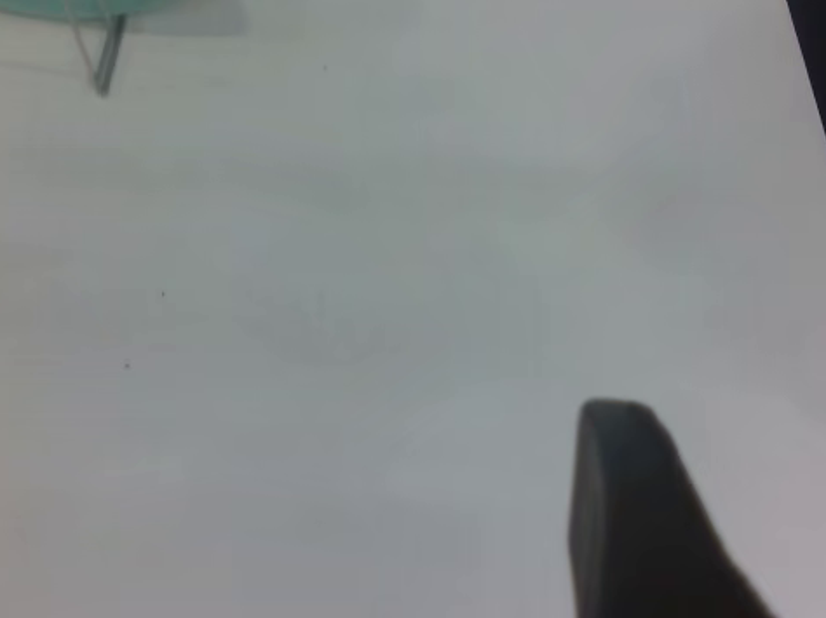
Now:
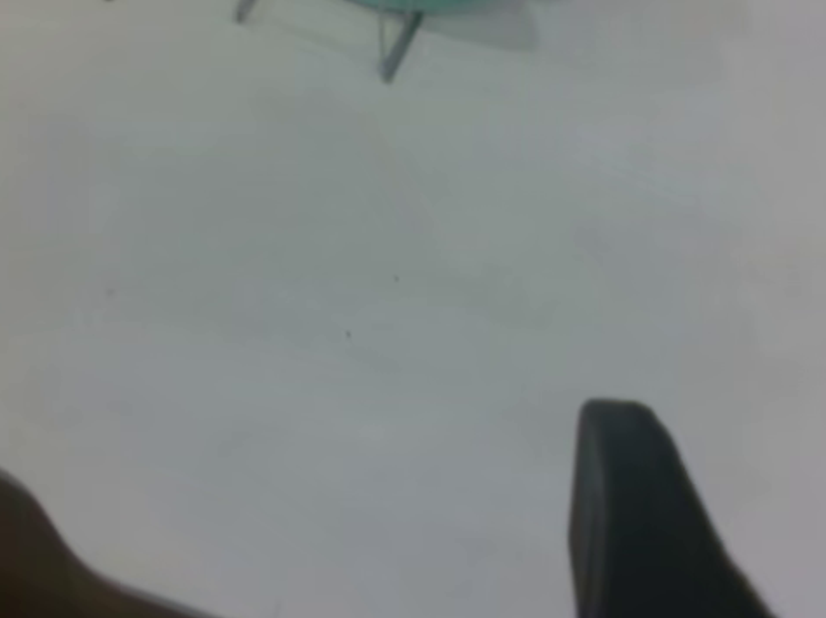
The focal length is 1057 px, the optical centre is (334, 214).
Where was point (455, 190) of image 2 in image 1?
[199, 189]
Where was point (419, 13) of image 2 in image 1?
[120, 16]
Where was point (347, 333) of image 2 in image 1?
[123, 363]
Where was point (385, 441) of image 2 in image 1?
[187, 461]
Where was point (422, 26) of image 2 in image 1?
[127, 29]
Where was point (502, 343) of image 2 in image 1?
[280, 329]
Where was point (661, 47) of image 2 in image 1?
[363, 1]
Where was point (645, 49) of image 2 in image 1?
[349, 6]
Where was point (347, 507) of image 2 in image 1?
[163, 540]
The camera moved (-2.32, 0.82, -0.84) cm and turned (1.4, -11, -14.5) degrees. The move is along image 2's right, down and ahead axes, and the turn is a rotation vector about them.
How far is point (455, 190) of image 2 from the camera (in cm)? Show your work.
Same point in image 1: (199, 189)
Lens distortion: small
With the camera's turn undone = (199, 189) rotated by (-1.4, 11, 14.5) degrees = (408, 207)
Shift in x = 408 − 455 = -47 px
Pixels from centre = 408 − 334 = 74 px
Depth = (focal length × move right − pixels from centre × move ahead) ÷ shift = (1057 × (-2.32) − 74 × (-0.84)) ÷ (-47) = (-2452.24 − (-62.16)) ÷ (-47) = -2390.08 ÷ (-47) = 50.9 cm
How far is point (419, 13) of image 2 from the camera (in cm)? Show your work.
Same point in image 1: (120, 16)
Lens distortion: small
With the camera's turn undone = (120, 16) rotated by (-1.4, 11, 14.5) degrees = (376, 24)
Shift in x = 376 − 419 = -43 px
Pixels from centre = 376 − 334 = 42 px
Depth = (focal length × move right − pixels from centre × move ahead) ÷ shift = (1057 × (-2.32) − 42 × (-0.84)) ÷ (-43) = (-2452.24 − (-35.28)) ÷ (-43) = -2416.96 ÷ (-43) = 56.2 cm
